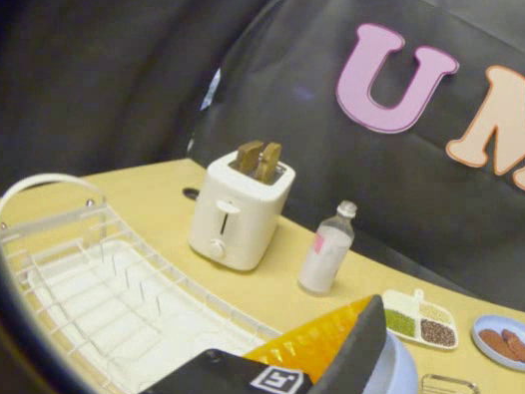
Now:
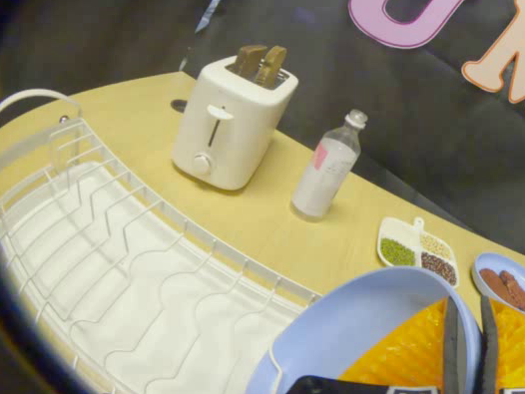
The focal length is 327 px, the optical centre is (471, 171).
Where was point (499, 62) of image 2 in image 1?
[480, 137]
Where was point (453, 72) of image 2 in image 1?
[439, 151]
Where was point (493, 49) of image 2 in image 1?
[473, 126]
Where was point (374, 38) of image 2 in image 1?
[363, 124]
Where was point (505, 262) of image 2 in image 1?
[506, 322]
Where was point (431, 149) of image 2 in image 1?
[428, 223]
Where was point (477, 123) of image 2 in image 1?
[468, 196]
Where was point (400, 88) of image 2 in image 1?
[392, 169]
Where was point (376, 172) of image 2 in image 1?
[377, 249]
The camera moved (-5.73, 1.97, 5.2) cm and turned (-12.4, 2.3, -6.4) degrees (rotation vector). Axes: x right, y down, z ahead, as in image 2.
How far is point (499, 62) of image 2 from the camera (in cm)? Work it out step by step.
In image 1: (480, 137)
Lens distortion: too large to triangulate
Depth by eye ~ 79.3 cm
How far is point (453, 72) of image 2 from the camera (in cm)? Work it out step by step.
In image 1: (439, 151)
Lens distortion: too large to triangulate
Depth by eye ~ 78.4 cm
